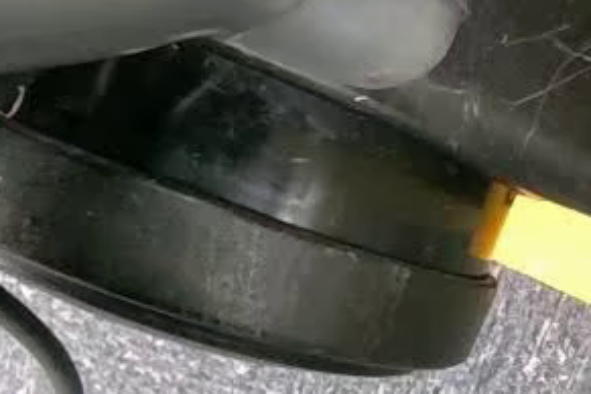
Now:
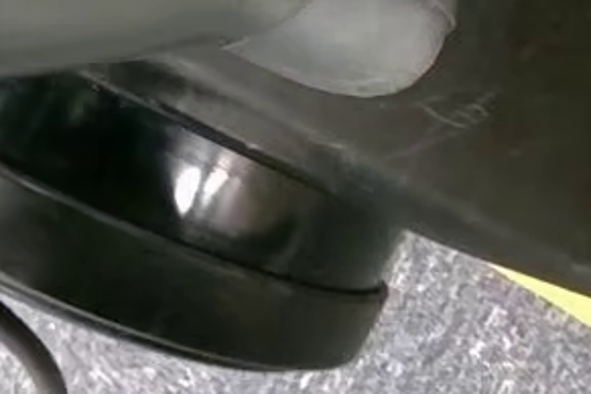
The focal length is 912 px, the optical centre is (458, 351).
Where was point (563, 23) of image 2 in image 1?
out of view
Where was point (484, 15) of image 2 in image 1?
out of view
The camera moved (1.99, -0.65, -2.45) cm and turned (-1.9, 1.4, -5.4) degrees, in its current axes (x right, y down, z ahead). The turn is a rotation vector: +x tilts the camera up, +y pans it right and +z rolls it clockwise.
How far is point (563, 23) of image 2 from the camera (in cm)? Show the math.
Match in image 1: out of view, so can't triangulate
Depth by eye ≈ 15.7 cm
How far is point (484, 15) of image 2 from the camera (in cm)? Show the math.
Match in image 1: out of view, so can't triangulate
Depth by eye ≈ 15.0 cm
